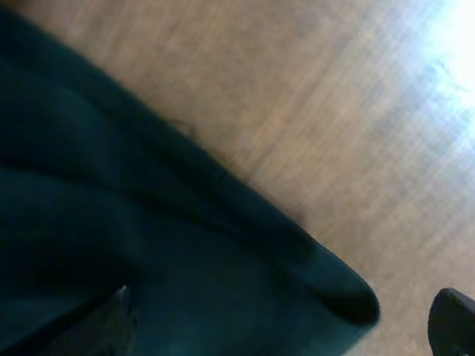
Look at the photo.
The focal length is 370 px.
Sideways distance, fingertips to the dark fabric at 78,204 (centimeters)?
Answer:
Left 6.7 cm
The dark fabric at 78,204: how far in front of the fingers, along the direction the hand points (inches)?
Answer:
Around 1.3 in
